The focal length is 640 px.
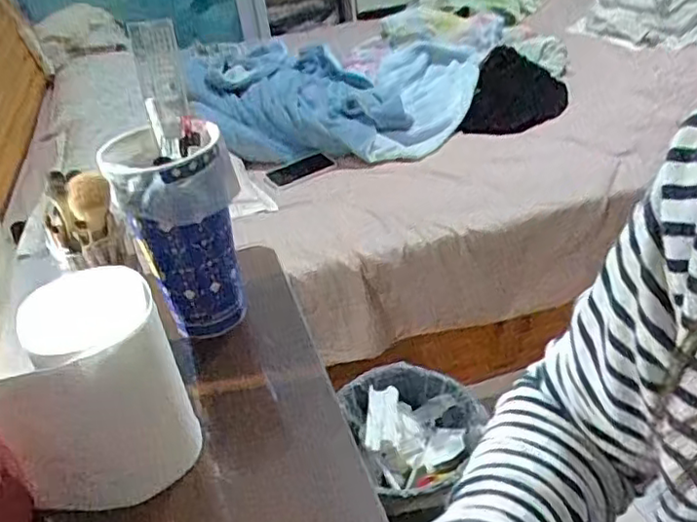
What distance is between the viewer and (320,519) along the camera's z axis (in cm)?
67.9

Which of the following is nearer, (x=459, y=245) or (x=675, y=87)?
(x=459, y=245)

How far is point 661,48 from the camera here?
1914mm

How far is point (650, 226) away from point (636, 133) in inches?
52.46

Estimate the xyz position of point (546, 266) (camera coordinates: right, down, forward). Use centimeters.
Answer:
(40.2, 1.1, 130.5)

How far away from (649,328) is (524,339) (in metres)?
1.22

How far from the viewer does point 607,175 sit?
1345 mm

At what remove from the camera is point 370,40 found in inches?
74.27

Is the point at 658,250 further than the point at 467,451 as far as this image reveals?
No

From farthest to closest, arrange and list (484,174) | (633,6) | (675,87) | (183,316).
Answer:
(633,6), (675,87), (484,174), (183,316)

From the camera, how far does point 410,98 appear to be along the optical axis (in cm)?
161.8

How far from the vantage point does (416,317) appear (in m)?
1.28

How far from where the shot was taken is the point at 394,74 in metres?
1.77

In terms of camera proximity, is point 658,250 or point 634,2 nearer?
point 658,250

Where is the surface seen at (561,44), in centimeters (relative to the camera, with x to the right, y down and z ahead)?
(62.9, -64.2, 190.2)

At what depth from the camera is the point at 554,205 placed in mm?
1290

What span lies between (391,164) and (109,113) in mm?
1426

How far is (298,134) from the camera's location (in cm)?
154.7

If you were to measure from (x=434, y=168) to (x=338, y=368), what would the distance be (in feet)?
1.62

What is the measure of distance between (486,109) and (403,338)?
0.68 metres

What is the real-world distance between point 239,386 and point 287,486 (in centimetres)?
21.9

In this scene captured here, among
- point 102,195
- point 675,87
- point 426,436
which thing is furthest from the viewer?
point 675,87

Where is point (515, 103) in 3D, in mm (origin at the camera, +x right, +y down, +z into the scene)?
(428, -404, 1651)
